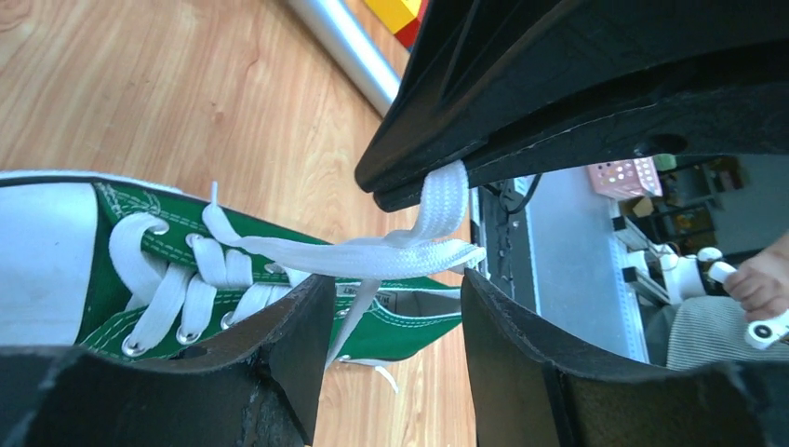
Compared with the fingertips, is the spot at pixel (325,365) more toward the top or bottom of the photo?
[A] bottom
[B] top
[A]
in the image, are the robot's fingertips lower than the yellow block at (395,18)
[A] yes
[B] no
[A]
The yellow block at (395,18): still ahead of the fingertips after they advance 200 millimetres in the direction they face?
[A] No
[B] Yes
[B]
